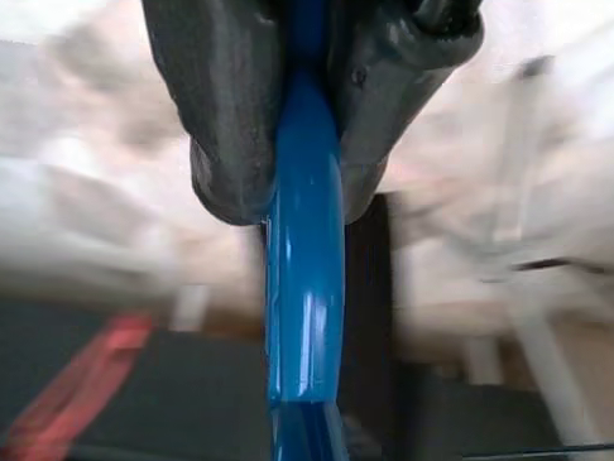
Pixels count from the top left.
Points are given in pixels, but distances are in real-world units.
The Euclidean distance from the point at (164,457) to the point at (330,134) measures 111.4 cm.
The camera depth at the point at (226,104) is 6.1 cm.
Of the point at (330,134) and the point at (164,457), the more distant from the viewpoint is the point at (164,457).
In this image, the depth of the point at (321,370) is roughly 7.4 cm.
The point at (269,125) lies at roughly 6.5 cm from the camera.
The point at (316,375) and the point at (269,125) sit about 3.6 cm from each other.
